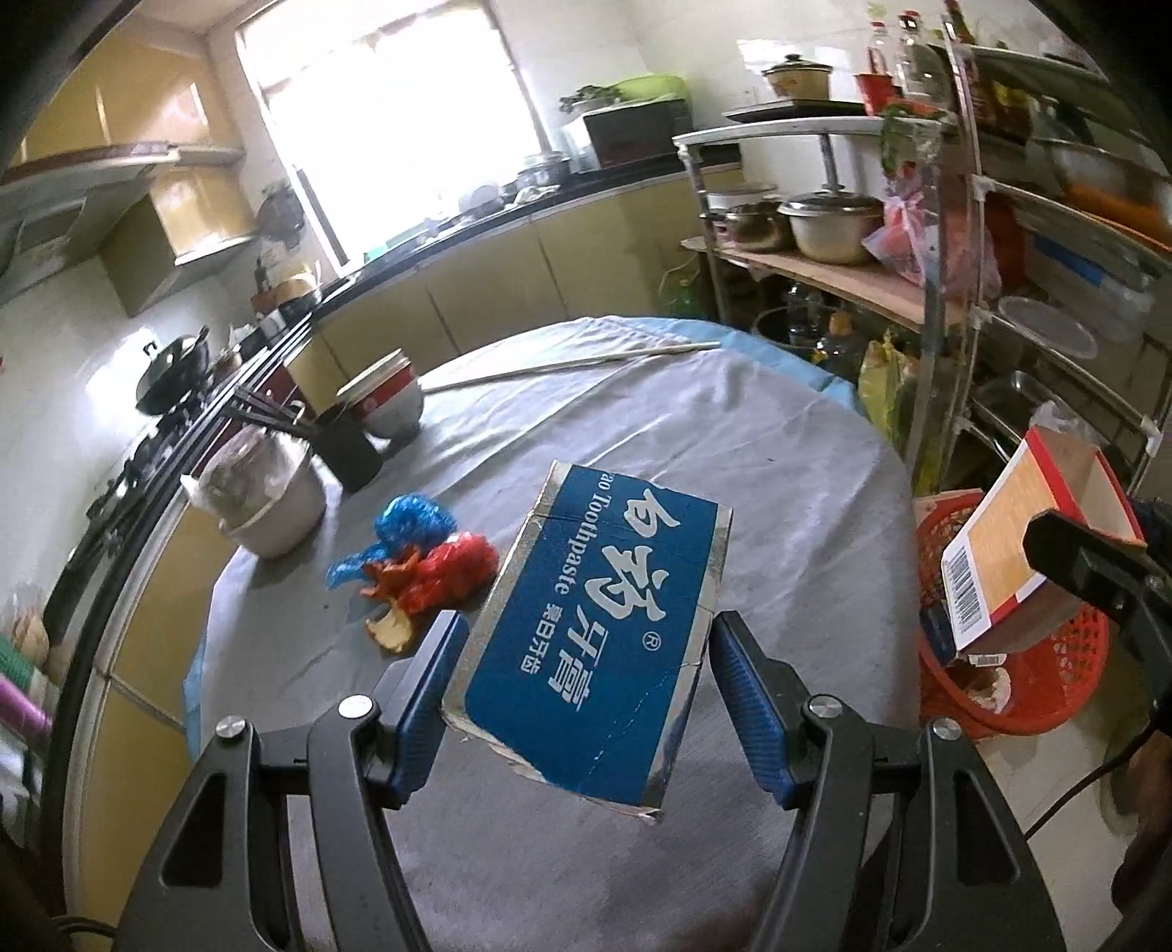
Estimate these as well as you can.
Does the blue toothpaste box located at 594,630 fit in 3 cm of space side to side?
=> no
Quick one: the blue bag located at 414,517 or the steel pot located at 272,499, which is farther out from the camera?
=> steel pot
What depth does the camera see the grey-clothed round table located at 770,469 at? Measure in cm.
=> 36.1
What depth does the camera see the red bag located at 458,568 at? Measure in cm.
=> 34.3
